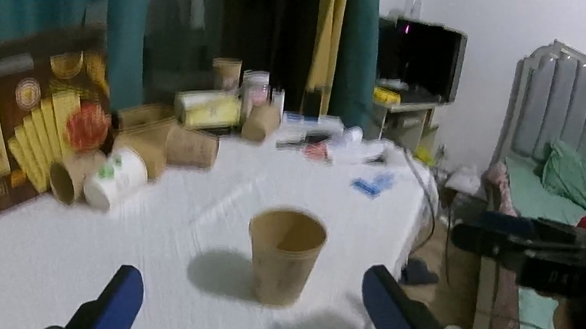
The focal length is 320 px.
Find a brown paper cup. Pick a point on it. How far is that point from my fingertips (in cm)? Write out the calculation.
Where the fingertips would meet: at (250, 266), depth ~ 13.1 cm
Brown paper cup: at (287, 239), depth ~ 32.9 cm
Ahead = object depth - fingertip depth = 32.9 - 13.1 = 19.8 cm
Right of the fingertips ~ 3.8 cm
Down from the fingertips ~ 2.4 cm
Straight-line distance = sqrt(ahead**2 + right**2 + down**2) = sqrt(19.8**2 + 3.8**2 + 2.4**2) = 20.3 cm
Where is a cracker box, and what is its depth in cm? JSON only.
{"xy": [5, 110], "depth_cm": 34.4}
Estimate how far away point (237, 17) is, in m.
1.24
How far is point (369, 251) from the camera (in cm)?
39.4
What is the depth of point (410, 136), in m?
1.54
